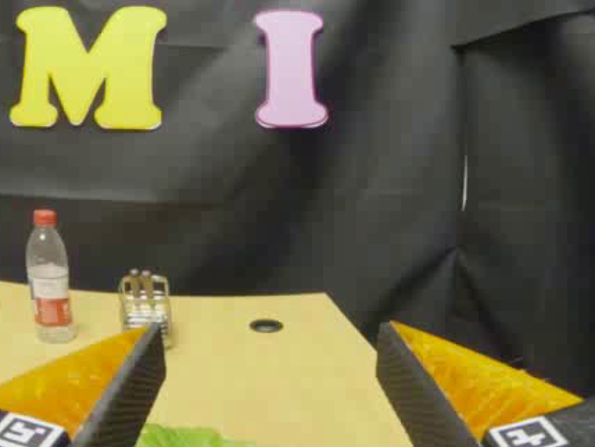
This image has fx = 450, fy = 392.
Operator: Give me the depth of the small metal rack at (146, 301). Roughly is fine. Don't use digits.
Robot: Sixty-three centimetres
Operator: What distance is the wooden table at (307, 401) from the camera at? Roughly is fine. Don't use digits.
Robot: Fifty-two centimetres
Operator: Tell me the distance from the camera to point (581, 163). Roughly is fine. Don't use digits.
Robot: Sixty-nine centimetres
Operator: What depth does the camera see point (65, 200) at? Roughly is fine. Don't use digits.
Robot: Ninety-one centimetres
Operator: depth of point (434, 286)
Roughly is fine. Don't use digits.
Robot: One hundred eleven centimetres
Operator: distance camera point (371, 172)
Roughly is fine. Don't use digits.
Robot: One hundred four centimetres
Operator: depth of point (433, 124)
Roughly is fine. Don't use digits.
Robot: One hundred one centimetres
